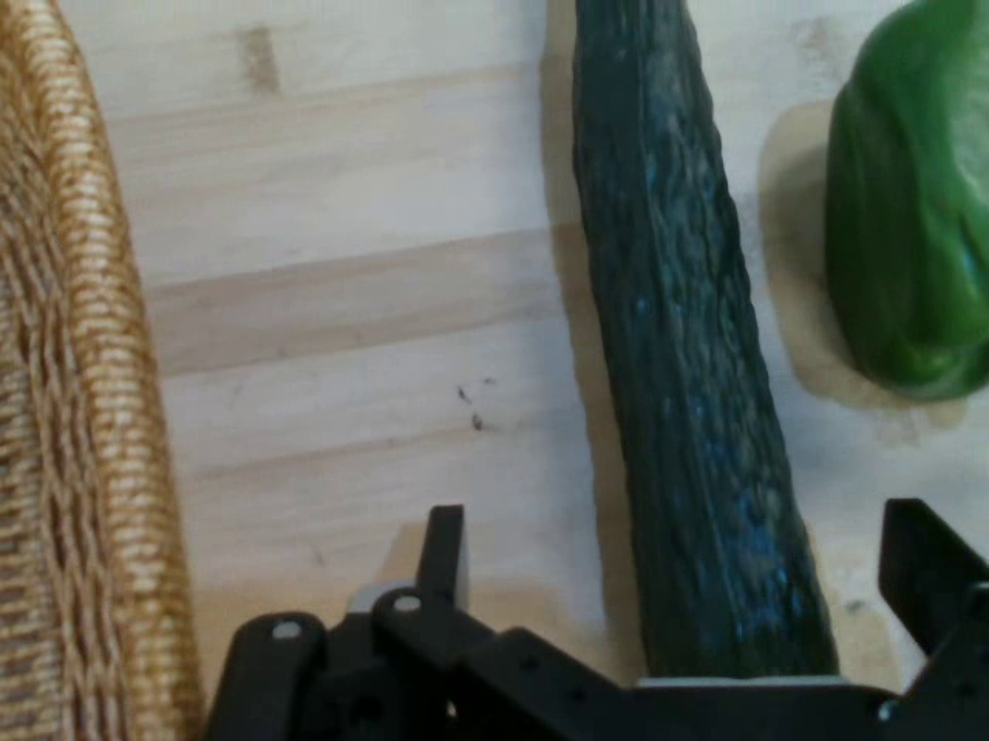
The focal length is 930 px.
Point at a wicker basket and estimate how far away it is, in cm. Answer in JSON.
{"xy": [61, 386], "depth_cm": 21.7}
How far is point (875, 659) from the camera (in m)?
0.213
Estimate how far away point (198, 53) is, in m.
0.251
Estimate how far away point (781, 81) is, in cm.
25.3
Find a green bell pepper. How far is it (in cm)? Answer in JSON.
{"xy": [910, 232], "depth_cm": 19.0}
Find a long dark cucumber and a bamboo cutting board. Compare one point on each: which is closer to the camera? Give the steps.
Long dark cucumber: at (680, 338), depth: about 20.0 cm
Bamboo cutting board: at (356, 311), depth: about 23.3 cm
Depths: 20.0 < 23.3
Closer: long dark cucumber
